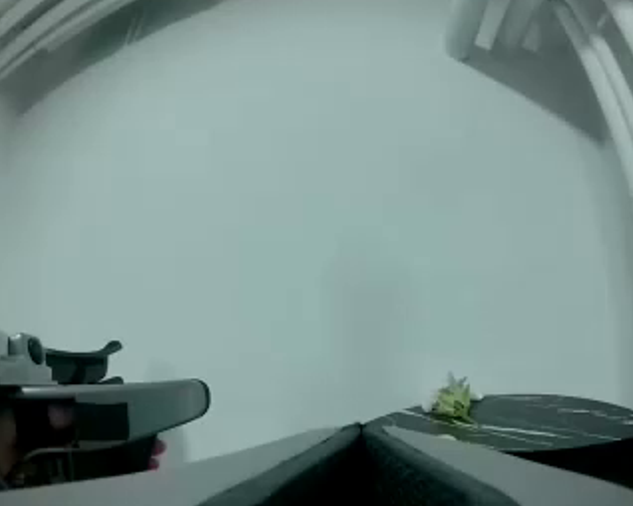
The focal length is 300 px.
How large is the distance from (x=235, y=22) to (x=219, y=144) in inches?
26.89

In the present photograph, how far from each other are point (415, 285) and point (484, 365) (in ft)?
1.13

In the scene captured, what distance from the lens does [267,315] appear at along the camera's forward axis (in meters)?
1.00

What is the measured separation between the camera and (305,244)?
39.82 inches

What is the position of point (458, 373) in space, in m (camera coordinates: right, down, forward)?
(0.440, 0.377, 0.824)

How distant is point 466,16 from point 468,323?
3.403 feet

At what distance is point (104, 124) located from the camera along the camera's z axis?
54.52 inches

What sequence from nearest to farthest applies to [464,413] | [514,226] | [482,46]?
[464,413] → [514,226] → [482,46]

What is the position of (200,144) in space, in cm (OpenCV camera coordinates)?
(-47.5, -43.9, 118.7)

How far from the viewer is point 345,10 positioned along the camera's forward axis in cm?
114.8

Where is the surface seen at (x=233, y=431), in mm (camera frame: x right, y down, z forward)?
(-313, 625, 966)

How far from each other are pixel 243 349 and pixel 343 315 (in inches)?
14.51

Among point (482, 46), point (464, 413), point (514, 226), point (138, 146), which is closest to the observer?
point (464, 413)

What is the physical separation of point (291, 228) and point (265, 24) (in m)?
0.99

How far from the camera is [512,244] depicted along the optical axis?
0.85 meters

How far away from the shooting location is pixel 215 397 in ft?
3.29

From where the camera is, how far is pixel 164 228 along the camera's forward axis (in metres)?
1.17

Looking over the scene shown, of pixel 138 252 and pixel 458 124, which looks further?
pixel 138 252

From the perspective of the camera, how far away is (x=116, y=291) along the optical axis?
3.890ft

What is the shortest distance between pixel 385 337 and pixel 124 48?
2.06 metres

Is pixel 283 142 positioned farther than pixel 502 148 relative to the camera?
Yes

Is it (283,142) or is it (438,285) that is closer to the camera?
(438,285)

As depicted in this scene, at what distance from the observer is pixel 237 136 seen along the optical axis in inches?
45.20
